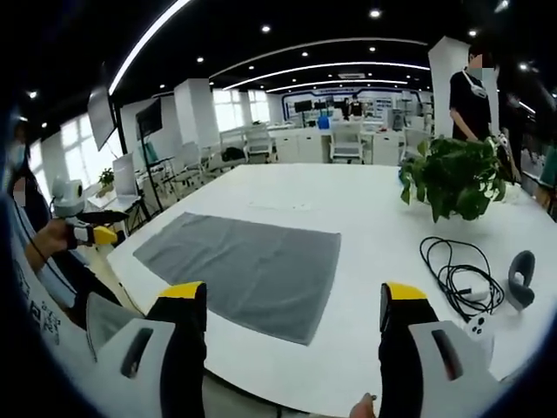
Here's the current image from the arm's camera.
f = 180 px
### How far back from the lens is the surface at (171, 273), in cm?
43.9

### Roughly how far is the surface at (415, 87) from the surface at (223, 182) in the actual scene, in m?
7.187

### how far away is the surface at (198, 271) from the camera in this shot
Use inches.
17.5

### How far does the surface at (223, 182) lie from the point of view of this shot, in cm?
111.1

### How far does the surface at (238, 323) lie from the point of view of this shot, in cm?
30.5

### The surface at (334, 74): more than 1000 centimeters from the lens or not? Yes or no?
no

